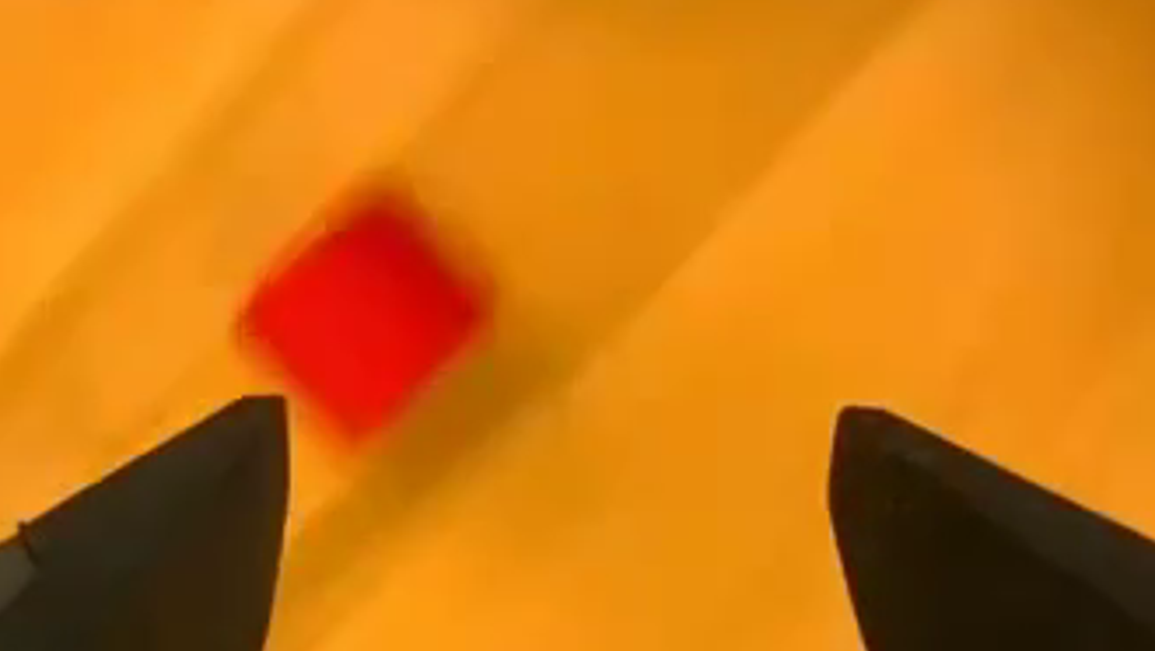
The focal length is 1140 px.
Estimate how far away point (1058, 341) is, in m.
0.200
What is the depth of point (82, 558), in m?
0.071
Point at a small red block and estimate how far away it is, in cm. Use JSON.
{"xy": [362, 309], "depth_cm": 20.5}
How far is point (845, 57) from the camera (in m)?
0.209
